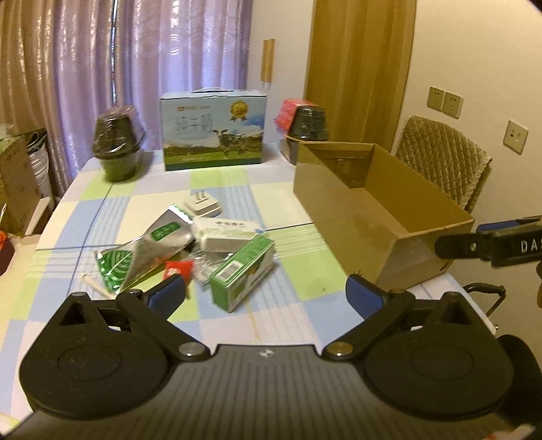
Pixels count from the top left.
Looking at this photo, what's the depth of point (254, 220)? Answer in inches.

The camera is 19.6 in from point (254, 220).

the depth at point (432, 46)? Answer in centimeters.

Approximately 68.2 cm.

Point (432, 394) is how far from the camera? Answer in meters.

It's 0.036 m away.

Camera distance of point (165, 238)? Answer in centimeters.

37.5 cm or so.

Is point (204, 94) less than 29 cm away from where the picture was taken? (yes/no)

no

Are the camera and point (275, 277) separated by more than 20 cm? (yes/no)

yes

